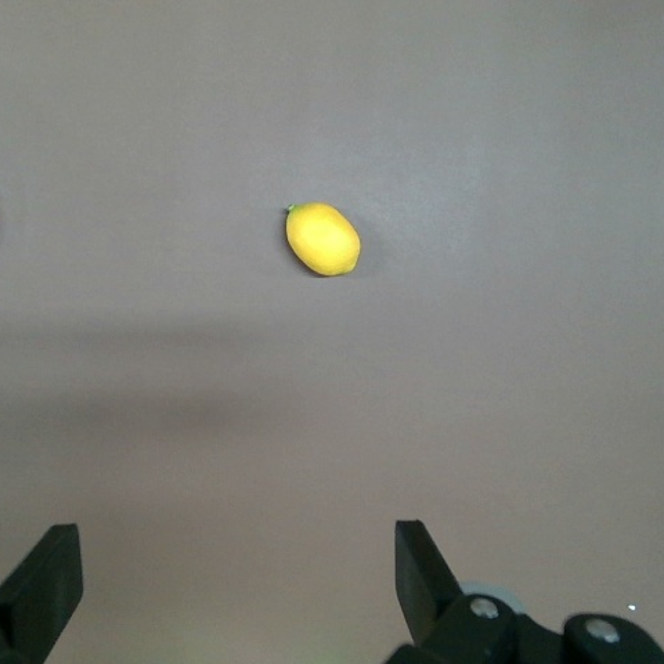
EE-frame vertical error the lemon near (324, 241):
up by 10.9cm
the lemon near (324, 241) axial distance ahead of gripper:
40.4cm
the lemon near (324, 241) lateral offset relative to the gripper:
right by 6.6cm
